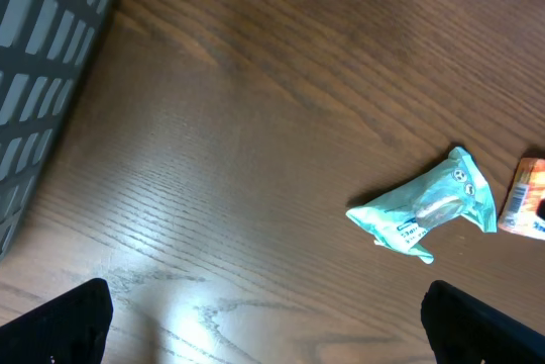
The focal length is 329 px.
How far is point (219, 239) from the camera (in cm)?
30.4
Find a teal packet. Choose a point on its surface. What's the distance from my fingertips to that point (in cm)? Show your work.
Where the fingertips would meet: at (261, 298), depth ≈ 9.5 cm
Teal packet: at (429, 207), depth ≈ 28.1 cm
Ahead = object depth - fingertip depth = 28.1 - 9.5 = 18.6 cm
Right of the fingertips ≈ 14.3 cm
Down from the fingertips ≈ -1.3 cm
Total distance = sqrt(ahead^2 + right^2 + down^2) = sqrt(18.6^2 + 14.3^2 + (-1.3)^2) = 23.5 cm
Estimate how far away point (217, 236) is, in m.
0.30
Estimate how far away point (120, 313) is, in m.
0.31
